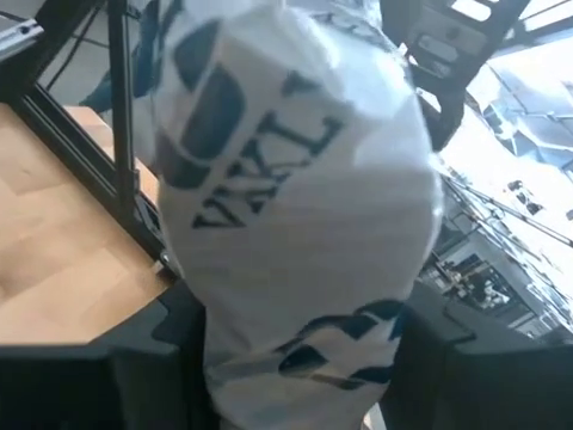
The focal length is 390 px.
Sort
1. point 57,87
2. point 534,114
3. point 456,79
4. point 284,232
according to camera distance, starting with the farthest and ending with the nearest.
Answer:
point 534,114, point 57,87, point 456,79, point 284,232

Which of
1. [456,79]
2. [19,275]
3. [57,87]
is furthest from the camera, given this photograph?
[57,87]

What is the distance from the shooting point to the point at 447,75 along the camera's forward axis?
21.4 centimetres

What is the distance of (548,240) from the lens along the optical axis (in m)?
4.365

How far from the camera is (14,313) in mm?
293

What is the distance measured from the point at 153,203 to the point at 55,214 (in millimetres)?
174

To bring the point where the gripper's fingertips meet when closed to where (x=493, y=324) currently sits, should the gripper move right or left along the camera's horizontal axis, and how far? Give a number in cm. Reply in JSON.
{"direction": "right", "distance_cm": 3.6}

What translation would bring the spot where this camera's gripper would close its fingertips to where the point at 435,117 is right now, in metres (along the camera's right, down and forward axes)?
(0.078, -0.070, 0.103)

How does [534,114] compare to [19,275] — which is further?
[534,114]

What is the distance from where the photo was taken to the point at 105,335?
62 mm

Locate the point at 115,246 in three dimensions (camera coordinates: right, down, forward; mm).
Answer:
(-208, 38, 453)

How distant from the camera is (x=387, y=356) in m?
0.072

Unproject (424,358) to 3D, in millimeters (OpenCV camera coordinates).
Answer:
(23, 24, 67)

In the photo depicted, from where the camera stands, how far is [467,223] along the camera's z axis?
4.560m

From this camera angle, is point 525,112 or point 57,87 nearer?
point 57,87

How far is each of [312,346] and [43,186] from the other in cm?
45.5

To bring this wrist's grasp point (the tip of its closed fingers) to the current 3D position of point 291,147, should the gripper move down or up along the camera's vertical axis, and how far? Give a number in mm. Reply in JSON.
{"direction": "up", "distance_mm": 28}

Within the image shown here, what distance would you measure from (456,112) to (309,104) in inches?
7.36

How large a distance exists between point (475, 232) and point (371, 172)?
4.947 metres

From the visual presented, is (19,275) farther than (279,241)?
Yes

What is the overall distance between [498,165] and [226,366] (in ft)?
16.106

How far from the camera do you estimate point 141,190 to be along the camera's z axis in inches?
21.45

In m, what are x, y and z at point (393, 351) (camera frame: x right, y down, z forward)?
(0.019, 0.025, 0.072)

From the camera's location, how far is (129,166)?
470 millimetres

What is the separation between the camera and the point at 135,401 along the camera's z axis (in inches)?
1.76

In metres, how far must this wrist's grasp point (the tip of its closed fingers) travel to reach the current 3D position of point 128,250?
0.411

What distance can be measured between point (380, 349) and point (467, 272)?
16.333ft
